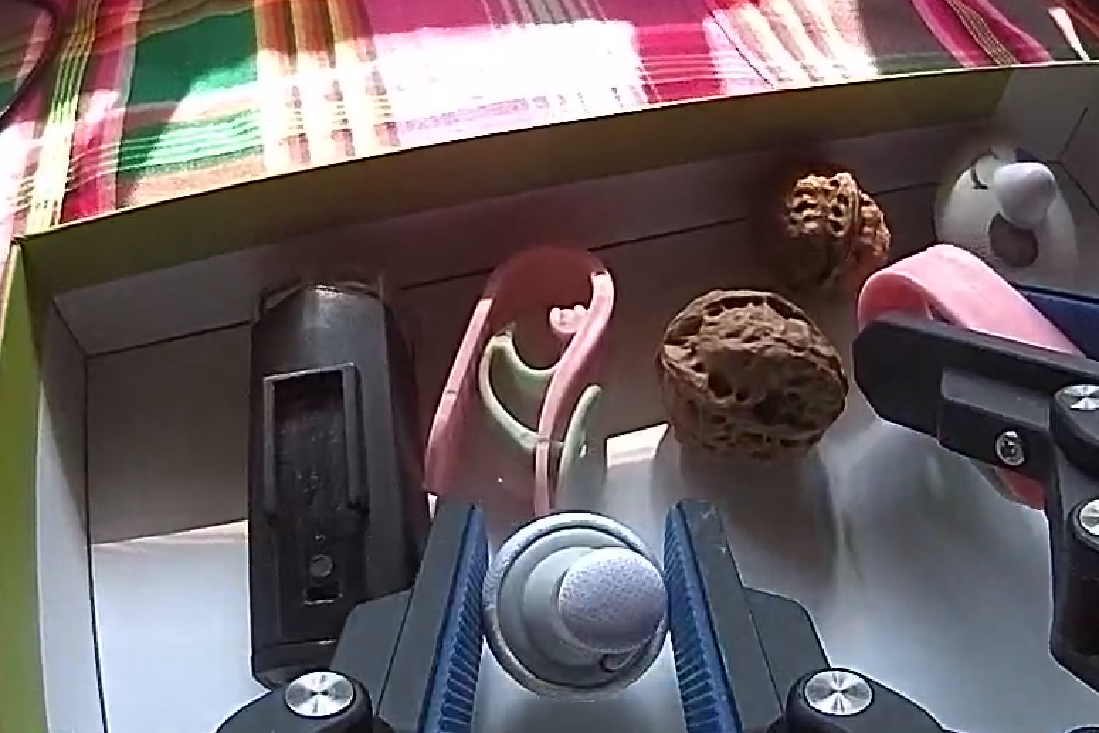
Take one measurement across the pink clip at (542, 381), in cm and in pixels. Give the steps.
True size ≈ 2.3 cm
Opposite edges: (455, 359), (598, 395)
Size in pixels = sqrt((598 - 455)^2 + (395 - 359)^2) = 147 px
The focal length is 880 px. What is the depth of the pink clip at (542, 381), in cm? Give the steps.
Depth = focal length * true size / size in pixels = 880 * 2.3 / 147 = 13.8 cm
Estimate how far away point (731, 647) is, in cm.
8.5
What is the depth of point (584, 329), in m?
0.143
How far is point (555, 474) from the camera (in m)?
0.130
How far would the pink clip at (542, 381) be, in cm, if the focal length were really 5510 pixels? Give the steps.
Depth = focal length * true size / size in pixels = 5510 * 2.3 / 147 = 86.2 cm
